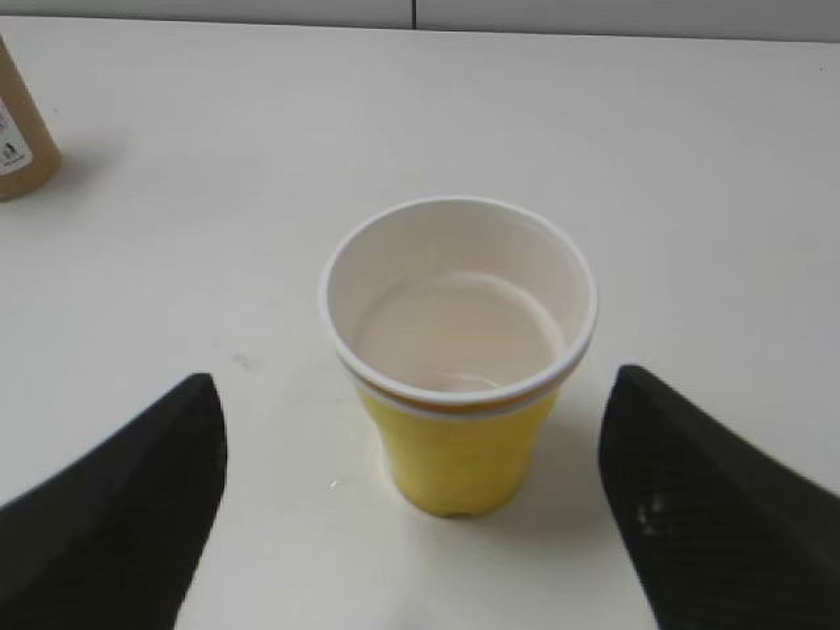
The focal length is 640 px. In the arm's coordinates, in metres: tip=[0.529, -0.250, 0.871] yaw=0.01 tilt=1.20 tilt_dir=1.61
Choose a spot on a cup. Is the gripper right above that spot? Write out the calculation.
Cup: pixel (460, 301)
Going straight down, the gripper lands at: (443, 601)
Gap right in the picture ≈ 0.012 m
Gap up in the picture ≈ 0.072 m
Picture right, in the arm's axes = (cos(yaw), sin(yaw)) = (cos(0.01), sin(0.01)) = (1.000, 0.010)
Picture up, in the arm's axes = (-sin(yaw), cos(yaw)) = (-0.010, 1.000)
Move = gap right × picture right + gap up × picture up = 0.012 × (1.000, 0.010) + 0.072 × (-0.010, 1.000) = (0.011, 0.072) m
Target = tip + move = (0.529, -0.250) + (0.011, 0.072) = (0.540, -0.178) m
Length of the move = √(0.011² + 0.072²) = 0.073 m
Lined up (within 0.02 m)? 0.073 ≥ 0.02, so no
